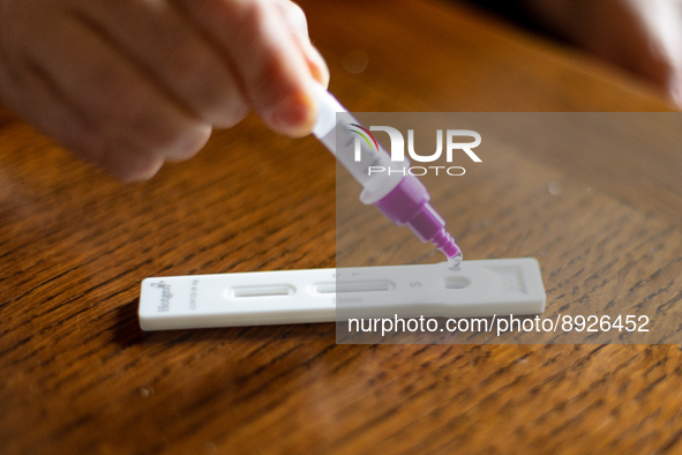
What size is the rapid antigen test strip near (344, 296) along its longest edge? Answer in mm.
Roughly 70 mm
How far is the purple dropper tube near (384, 186) away from the rapid antigen test strip near (344, 296)? Answer in mm.
Roughly 20 mm
